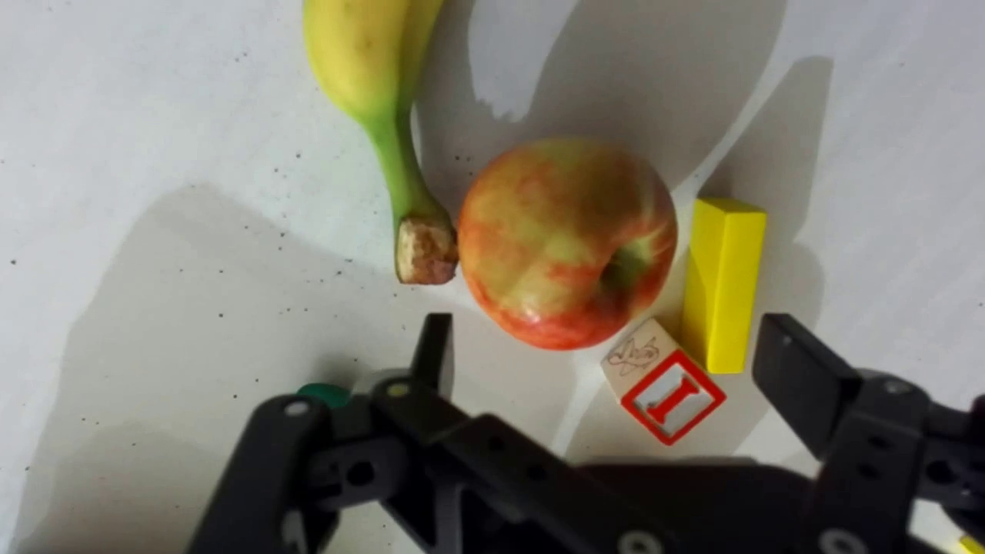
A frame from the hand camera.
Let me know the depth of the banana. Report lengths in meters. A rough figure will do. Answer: 0.17 m.
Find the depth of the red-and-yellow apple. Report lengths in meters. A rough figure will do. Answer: 0.15 m.
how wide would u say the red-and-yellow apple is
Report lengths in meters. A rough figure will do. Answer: 0.07 m.
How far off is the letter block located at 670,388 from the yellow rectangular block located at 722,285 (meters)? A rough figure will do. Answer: 0.04 m.
